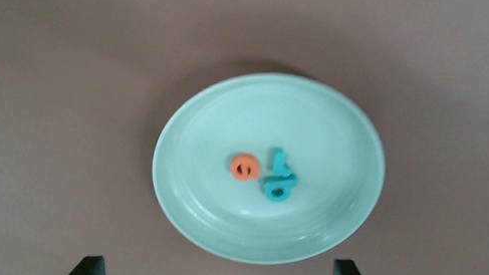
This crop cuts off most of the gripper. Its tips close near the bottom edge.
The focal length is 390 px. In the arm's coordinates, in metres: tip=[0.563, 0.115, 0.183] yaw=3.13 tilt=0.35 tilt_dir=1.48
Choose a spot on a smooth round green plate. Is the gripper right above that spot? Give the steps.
Smooth round green plate: pixel (253, 113)
Going straight down, the gripper lands at: (238, 103)
Gap right in the image ≈ 0.013 m
Gap up in the image ≈ -0.011 m
Image right, in the arm's axes = (cos(yaw), sin(yaw)) = (cos(3.13), sin(3.13)) = (-1.000, 0.012)
Image up, in the arm's axes = (-sin(yaw), cos(yaw)) = (-0.012, -1.000)
Move = gap right · image right + gap up · image up = 0.013 · (-1.000, 0.012) + (-0.011) · (-0.012, -1.000) = (-0.013, 0.011) m
Goal = tip + move = (0.563, 0.115) + (-0.013, 0.011) = (0.550, 0.126) m
Length of the move = √((-0.013)² + 0.011²) = 0.017 m
Lined up (within 0.02 m)? 0.017 < 0.02, so yes
